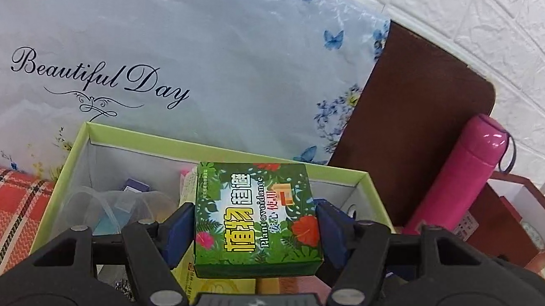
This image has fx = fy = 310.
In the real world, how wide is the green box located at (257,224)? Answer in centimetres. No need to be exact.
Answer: approximately 6cm
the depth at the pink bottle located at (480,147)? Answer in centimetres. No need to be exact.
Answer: approximately 29cm
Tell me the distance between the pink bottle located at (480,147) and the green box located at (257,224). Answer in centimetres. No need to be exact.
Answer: approximately 30cm
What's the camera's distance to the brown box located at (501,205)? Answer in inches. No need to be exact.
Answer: approximately 13in
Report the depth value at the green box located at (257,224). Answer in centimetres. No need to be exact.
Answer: approximately 13cm
